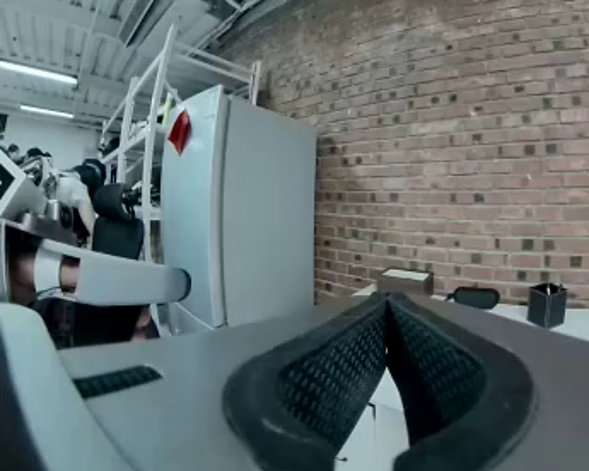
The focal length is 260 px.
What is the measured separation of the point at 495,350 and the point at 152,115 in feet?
4.990

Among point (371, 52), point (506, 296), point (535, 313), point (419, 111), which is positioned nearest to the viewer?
point (535, 313)

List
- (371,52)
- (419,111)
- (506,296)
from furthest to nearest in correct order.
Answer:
(371,52) → (419,111) → (506,296)

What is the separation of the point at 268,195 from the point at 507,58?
112.9 cm

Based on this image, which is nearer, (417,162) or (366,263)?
(417,162)

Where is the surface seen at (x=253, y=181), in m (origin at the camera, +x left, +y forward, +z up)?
(0.163, 1.025, 0.201)

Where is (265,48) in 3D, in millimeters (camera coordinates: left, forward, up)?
(298, 1618, 1307)

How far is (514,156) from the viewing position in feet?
2.171

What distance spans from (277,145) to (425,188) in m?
0.652

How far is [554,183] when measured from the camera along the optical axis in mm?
579

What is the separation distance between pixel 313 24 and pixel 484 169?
53.36 inches

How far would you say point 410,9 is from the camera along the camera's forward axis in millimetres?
835

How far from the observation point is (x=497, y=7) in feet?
1.821

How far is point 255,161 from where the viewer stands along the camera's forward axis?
101.5 cm

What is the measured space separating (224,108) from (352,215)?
72.3 cm

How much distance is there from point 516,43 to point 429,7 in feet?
1.540

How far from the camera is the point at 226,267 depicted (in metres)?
0.992

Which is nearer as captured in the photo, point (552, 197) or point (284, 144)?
point (552, 197)

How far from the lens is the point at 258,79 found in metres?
1.549

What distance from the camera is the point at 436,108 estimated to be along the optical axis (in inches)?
33.27

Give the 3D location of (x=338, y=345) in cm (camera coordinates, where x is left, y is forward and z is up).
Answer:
(-1.3, 8.8, -3.7)

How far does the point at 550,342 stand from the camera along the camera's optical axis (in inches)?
2.17

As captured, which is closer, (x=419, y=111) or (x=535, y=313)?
(x=535, y=313)
